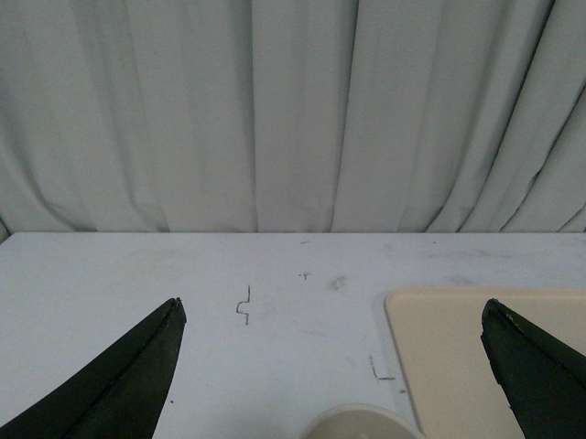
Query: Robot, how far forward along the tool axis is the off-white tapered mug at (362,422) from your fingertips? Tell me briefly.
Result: Around 7 cm forward.
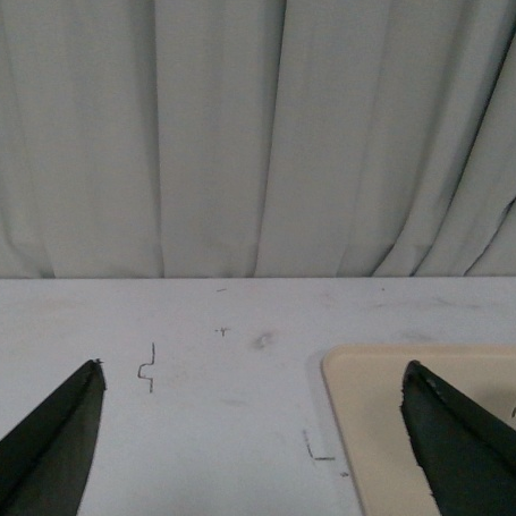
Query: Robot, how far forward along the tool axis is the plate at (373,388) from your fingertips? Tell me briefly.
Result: Around 25 cm forward.
